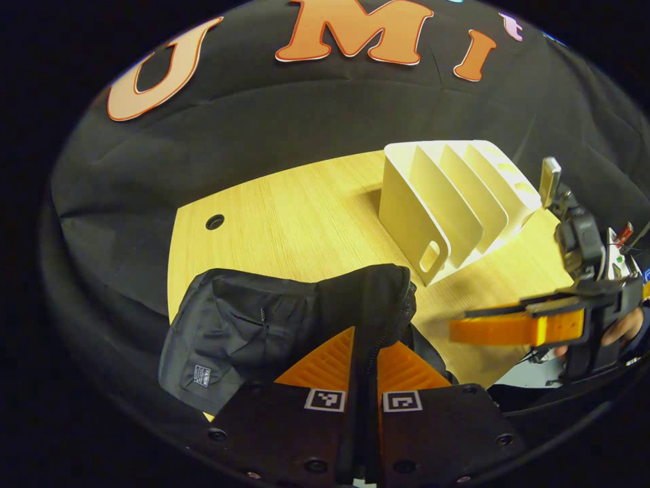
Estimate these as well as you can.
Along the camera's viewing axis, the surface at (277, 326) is 29.3 cm out.
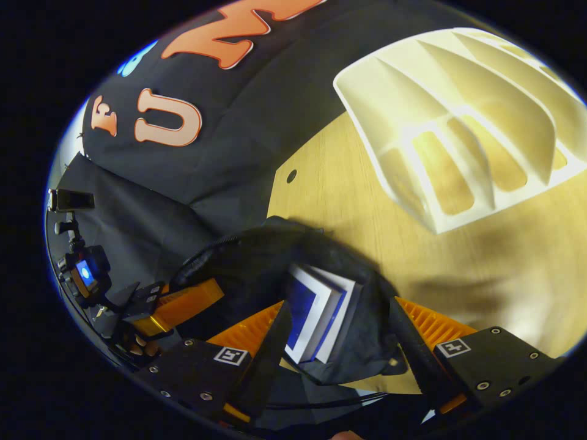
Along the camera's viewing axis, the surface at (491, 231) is 12.9 cm out.
